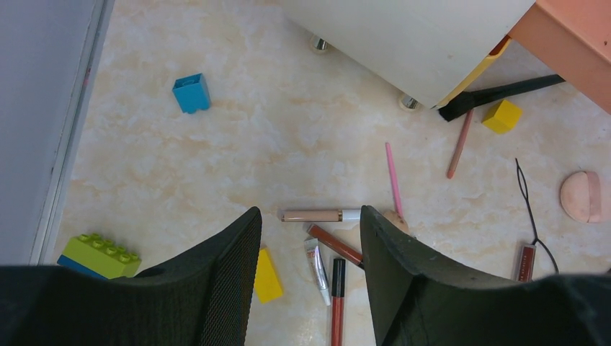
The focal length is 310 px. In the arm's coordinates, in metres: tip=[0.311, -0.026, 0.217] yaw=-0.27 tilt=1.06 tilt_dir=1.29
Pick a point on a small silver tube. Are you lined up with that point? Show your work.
Small silver tube: at (316, 260)
Where the gripper would land if lowered vertically: (307, 224)
Error right in the image ≈ 0.010 m
Error up in the image ≈ -0.038 m
Image right, in the arm's axes = (cos(yaw), sin(yaw)) = (cos(-0.27), sin(-0.27)) = (0.964, -0.267)
Image up, in the arm's axes = (-sin(yaw), cos(yaw)) = (0.267, 0.964)
Move = error right × image right + error up × image up = 0.010 × (0.964, -0.267) + (-0.038) × (0.267, 0.964) = (-0.001, -0.039) m
New position = tip + move = (0.311, -0.026) + (-0.001, -0.039) = (0.310, -0.065) m
Length of the move = √((-0.001)² + (-0.039)²) = 0.039 m
Lined up (within 0.02 m)? 0.039 ≥ 0.02, so no
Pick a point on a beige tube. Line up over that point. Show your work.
Beige tube: at (318, 215)
Where the gripper would land if lowered vertically: (307, 224)
Error right in the image ≈ 0.012 m
Error up in the image ≈ 0.010 m
Image right, in the arm's axes = (cos(yaw), sin(yaw)) = (cos(-0.27), sin(-0.27)) = (0.964, -0.267)
Image up, in the arm's axes = (-sin(yaw), cos(yaw)) = (0.267, 0.964)
Move = error right × image right + error up × image up = 0.012 × (0.964, -0.267) + 0.010 × (0.267, 0.964) = (0.014, 0.006) m
New position = tip + move = (0.311, -0.026) + (0.014, 0.006) = (0.325, -0.020) m
Length of the move = √(0.014² + 0.006²) = 0.015 m
Lined up before moving (within 0.02 m)? 0.015 < 0.02, so yes
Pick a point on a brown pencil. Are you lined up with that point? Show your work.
Brown pencil: at (458, 144)
Where the gripper would land if lowered vertically: (307, 224)
Error right in the image ≈ 0.175 m
Error up in the image ≈ 0.092 m
Image right, in the arm's axes = (cos(yaw), sin(yaw)) = (cos(-0.27), sin(-0.27)) = (0.964, -0.267)
Image up, in the arm's axes = (-sin(yaw), cos(yaw)) = (0.267, 0.964)
Move = error right × image right + error up × image up = 0.175 × (0.964, -0.267) + 0.092 × (0.267, 0.964) = (0.193, 0.042) m
New position = tip + move = (0.311, -0.026) + (0.193, 0.042) = (0.504, 0.016) m
Length of the move = √(0.193² + 0.042²) = 0.198 m
Lined up (within 0.02 m)? 0.198 ≥ 0.02, so no
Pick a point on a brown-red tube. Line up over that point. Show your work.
Brown-red tube: at (335, 246)
Where the gripper would land if lowered vertically: (307, 224)
Error right in the image ≈ 0.030 m
Error up in the image ≈ -0.023 m
Image right, in the arm's axes = (cos(yaw), sin(yaw)) = (cos(-0.27), sin(-0.27)) = (0.964, -0.267)
Image up, in the arm's axes = (-sin(yaw), cos(yaw)) = (0.267, 0.964)
Move = error right × image right + error up × image up = 0.030 × (0.964, -0.267) + (-0.023) × (0.267, 0.964) = (0.023, -0.030) m
New position = tip + move = (0.311, -0.026) + (0.023, -0.030) = (0.334, -0.056) m
Length of the move = √(0.023² + (-0.030)²) = 0.038 m
Lined up before moving (within 0.02 m)? 0.038 ≥ 0.02, so no
